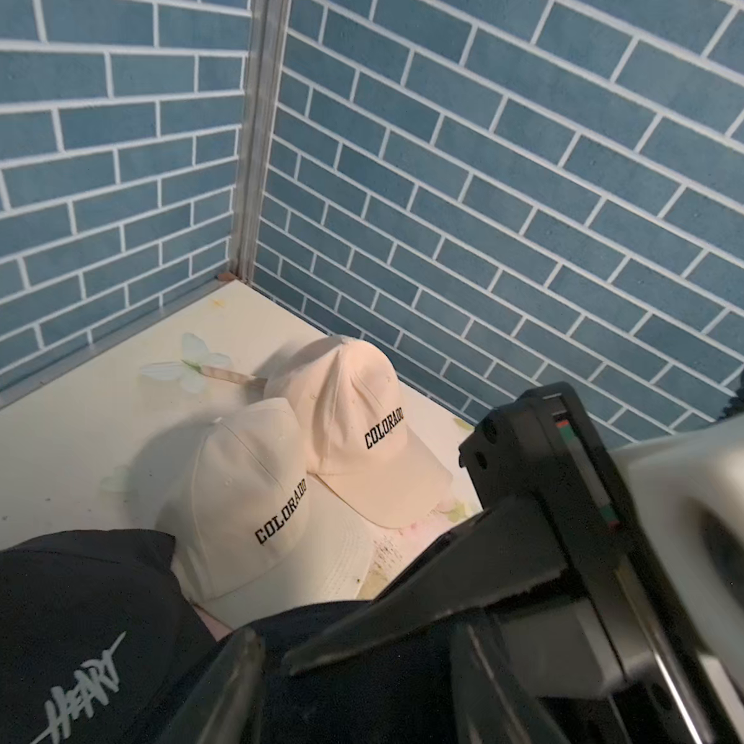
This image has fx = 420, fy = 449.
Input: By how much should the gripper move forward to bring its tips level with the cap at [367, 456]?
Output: 14.5 in.
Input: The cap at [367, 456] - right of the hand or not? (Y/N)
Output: Y.
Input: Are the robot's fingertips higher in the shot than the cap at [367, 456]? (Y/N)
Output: N.
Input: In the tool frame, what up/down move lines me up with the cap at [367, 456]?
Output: 8.1 in down.
